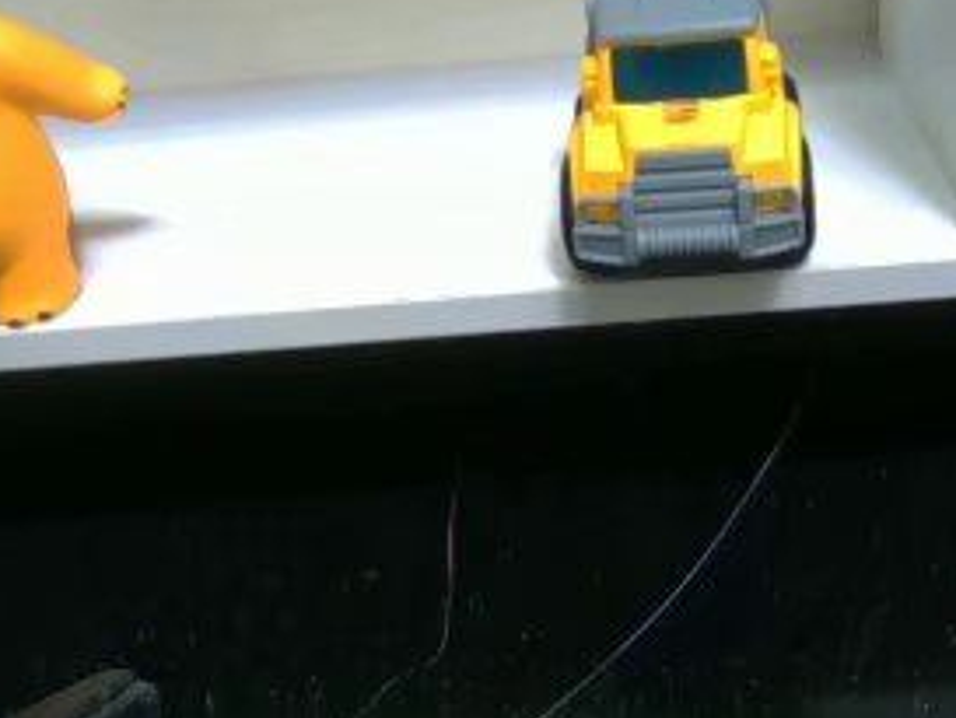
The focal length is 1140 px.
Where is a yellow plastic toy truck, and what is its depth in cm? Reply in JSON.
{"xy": [688, 197], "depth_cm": 28.1}
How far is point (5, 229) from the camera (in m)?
0.300
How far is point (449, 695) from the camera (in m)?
0.314
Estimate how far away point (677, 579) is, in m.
0.347
